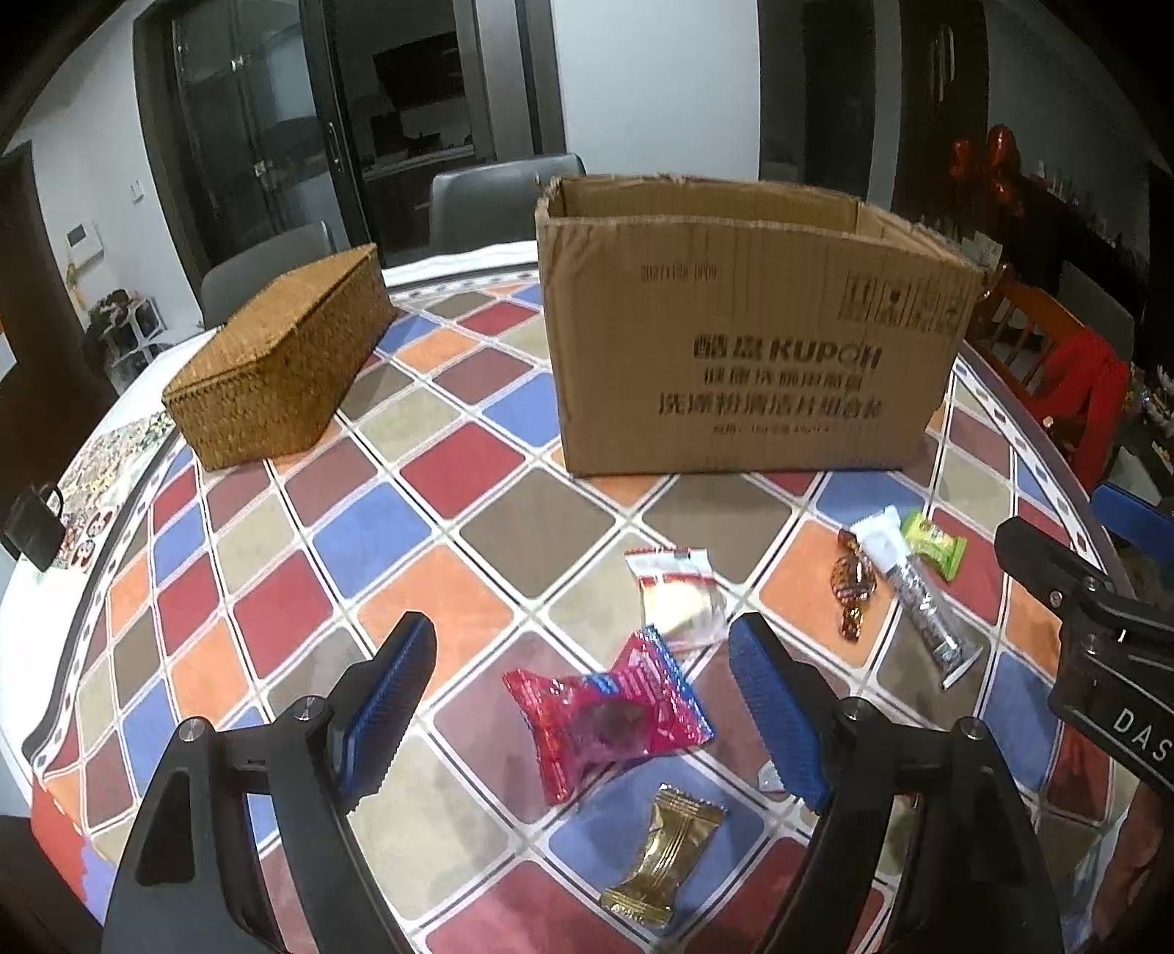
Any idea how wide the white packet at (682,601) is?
It's about 37 mm across.
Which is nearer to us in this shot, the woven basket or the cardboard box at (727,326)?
The cardboard box is in front.
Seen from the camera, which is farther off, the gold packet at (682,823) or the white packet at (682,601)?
Probably the white packet.
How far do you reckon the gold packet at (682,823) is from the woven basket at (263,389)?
Somewhere around 374 mm.
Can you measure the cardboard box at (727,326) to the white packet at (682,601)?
Straight line: 127 mm.
